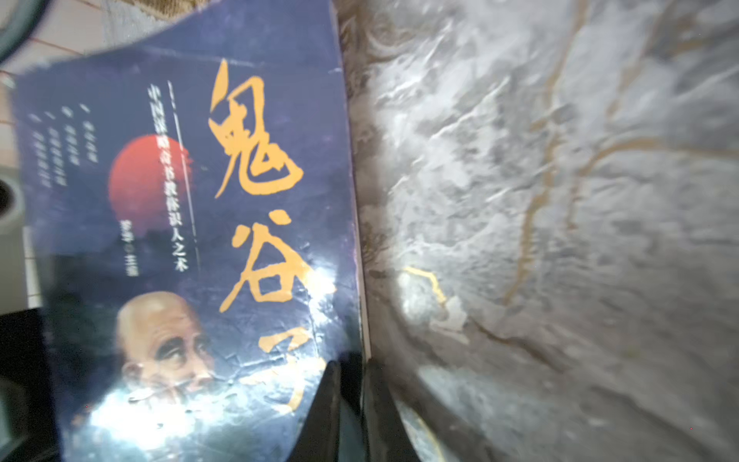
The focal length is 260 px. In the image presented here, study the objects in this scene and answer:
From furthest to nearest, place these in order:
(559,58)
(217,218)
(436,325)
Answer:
(217,218), (436,325), (559,58)

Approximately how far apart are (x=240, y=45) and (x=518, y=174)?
0.11 meters

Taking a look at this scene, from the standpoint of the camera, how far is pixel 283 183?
100mm

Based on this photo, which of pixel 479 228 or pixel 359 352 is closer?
pixel 479 228

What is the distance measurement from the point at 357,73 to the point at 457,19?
0.04 metres

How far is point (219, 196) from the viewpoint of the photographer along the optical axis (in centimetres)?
10.7

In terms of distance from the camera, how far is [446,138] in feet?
0.26

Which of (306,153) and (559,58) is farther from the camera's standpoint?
(306,153)

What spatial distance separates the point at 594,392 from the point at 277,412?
105 millimetres

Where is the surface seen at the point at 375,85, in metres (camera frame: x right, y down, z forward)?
(0.007, -0.046, 0.090)

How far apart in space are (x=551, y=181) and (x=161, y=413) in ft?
0.55

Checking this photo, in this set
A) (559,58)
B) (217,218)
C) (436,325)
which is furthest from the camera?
(217,218)

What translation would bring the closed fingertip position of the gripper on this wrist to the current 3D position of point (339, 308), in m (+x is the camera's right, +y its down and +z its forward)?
(-0.007, -0.022, 0.003)

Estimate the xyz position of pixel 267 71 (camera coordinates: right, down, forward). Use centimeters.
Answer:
(-3.4, -5.5, 9.8)

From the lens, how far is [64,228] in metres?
0.12

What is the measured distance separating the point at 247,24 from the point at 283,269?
0.09m

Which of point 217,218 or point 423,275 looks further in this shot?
point 217,218

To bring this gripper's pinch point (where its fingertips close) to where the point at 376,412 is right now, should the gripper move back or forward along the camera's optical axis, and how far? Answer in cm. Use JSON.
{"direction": "back", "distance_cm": 2.6}

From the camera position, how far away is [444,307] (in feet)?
0.27

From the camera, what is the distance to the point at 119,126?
0.380 feet

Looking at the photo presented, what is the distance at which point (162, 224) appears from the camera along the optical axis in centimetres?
11.4

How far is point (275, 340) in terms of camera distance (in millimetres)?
105

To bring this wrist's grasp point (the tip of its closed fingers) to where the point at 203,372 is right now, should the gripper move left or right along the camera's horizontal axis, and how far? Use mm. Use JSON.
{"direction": "left", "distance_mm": 67}

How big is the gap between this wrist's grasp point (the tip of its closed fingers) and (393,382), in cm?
1.5

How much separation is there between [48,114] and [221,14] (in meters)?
0.10

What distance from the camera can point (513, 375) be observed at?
7.2cm

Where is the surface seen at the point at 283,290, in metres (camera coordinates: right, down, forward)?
(-0.029, 0.023, 0.103)
